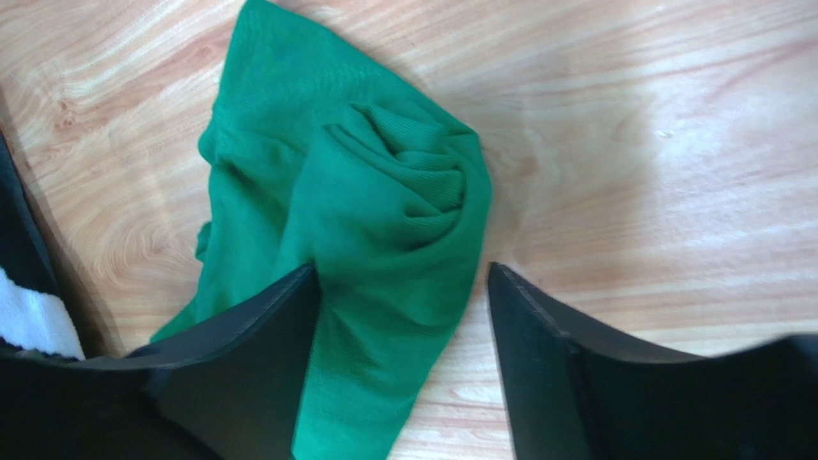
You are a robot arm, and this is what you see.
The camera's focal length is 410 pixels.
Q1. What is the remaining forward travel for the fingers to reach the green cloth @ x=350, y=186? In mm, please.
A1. 27 millimetres

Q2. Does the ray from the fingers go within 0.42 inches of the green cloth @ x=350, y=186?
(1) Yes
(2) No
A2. (2) No

